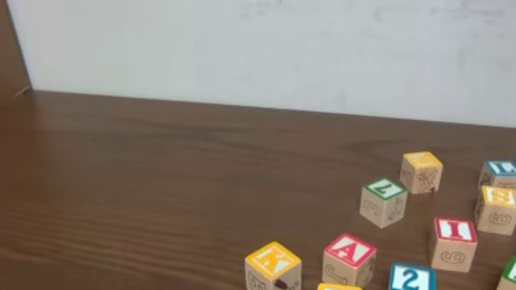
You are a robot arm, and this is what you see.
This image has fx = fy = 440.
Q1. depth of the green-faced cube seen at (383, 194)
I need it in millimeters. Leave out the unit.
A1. 389

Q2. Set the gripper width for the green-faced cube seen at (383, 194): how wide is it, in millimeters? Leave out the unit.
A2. 40

